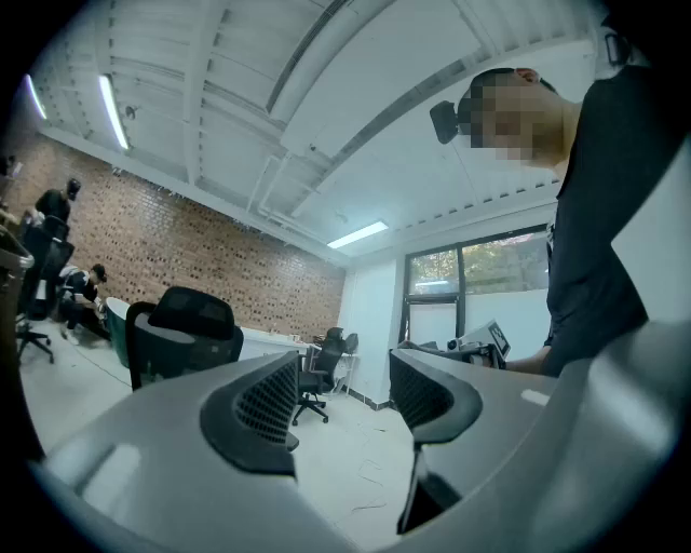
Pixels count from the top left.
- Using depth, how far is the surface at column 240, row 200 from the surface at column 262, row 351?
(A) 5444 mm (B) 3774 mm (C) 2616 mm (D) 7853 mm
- C
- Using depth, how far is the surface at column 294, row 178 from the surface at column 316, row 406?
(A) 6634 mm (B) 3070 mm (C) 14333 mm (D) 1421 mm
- B
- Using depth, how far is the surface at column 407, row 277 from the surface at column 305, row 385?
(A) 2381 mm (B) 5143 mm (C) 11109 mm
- A
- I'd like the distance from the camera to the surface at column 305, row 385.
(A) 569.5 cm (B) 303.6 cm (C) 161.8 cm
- C
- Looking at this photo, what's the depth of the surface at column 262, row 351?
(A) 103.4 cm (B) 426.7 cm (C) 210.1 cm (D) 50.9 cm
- C
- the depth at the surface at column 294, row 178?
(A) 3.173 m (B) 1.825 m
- B
